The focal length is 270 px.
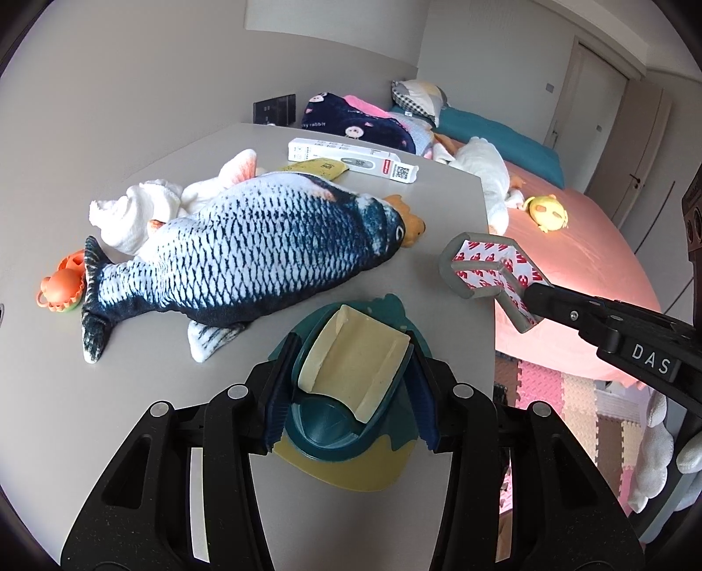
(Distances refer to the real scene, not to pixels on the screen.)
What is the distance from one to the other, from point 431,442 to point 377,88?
62.57 inches

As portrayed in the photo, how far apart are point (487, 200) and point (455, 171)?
0.473m

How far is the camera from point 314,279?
0.157 metres

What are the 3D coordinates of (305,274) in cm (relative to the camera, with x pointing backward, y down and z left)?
(-15.1, -0.3, 2.7)

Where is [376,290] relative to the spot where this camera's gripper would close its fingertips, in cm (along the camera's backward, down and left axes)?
(-6.3, -2.7, -1.7)

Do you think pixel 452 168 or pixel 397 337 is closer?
pixel 397 337

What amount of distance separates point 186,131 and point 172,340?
1.343 feet

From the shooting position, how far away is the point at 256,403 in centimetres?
7.3

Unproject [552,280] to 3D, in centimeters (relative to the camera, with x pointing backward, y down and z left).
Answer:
(-73.4, 0.0, -67.5)

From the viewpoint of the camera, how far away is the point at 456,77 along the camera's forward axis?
204.1 centimetres

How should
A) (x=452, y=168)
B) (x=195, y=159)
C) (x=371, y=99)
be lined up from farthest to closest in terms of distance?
(x=371, y=99) → (x=452, y=168) → (x=195, y=159)

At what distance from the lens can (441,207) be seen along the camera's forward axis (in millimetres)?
297

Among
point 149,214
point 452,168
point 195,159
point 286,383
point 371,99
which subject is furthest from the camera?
point 371,99

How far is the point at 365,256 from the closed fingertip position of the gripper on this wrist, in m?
0.066

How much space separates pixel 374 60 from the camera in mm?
1002

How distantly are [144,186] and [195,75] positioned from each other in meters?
0.320

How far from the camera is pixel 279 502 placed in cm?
9.2

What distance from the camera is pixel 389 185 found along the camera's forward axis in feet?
1.034

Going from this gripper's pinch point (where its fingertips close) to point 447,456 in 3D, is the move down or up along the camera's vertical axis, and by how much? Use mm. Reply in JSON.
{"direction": "down", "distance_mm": 60}

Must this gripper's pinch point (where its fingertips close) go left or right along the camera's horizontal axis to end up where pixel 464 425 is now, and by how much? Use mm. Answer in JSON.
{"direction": "right", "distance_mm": 32}

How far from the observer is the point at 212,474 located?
4.4cm

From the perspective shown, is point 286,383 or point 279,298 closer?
point 286,383

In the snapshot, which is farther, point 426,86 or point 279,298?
point 426,86

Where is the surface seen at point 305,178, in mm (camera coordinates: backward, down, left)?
(-164, -65, 30)

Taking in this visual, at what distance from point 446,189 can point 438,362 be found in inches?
11.94

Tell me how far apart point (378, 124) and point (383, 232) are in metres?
0.533

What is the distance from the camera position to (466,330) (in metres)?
0.180
